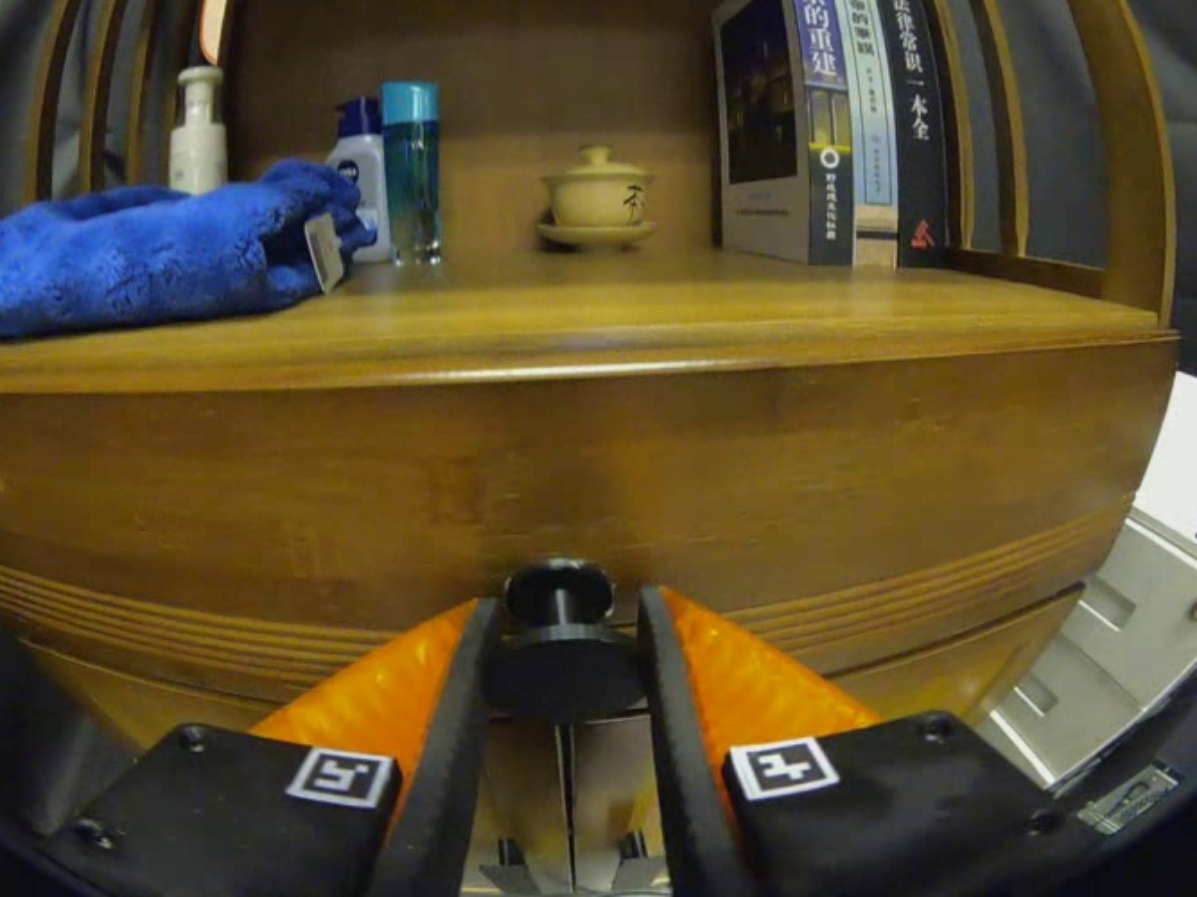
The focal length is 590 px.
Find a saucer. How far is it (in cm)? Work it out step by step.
Pixel: (593, 237)
Edge pixels: (542, 236), (650, 234)
Size in pixels = sqrt((650 - 542)**2 + (236 - 234)**2) = 108 px
True size ~ 7.8 cm
Distance = focal length * true size / size in pixels = 590 * 7.8 / 108 = 42.6 cm
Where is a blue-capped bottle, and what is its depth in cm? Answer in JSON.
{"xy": [410, 99], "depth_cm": 34.7}
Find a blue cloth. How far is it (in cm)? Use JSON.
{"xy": [130, 255], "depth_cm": 16.5}
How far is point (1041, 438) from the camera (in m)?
0.156
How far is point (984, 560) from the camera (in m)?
0.173
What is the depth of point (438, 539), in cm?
15.1
